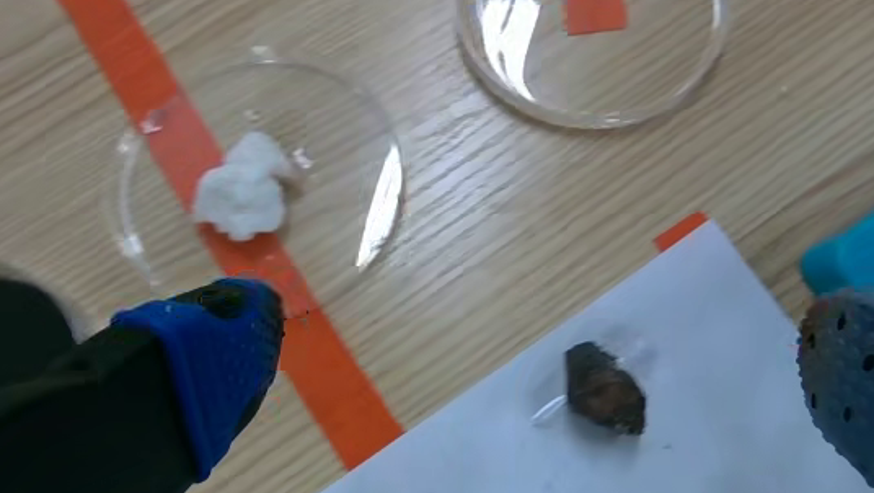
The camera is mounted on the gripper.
Measured across, the dark stone comes to 0.02 meters.
Measured in 3D, the distance from the petri dish at (591, 7) to the dark stone at (604, 387) is 0.14 meters.
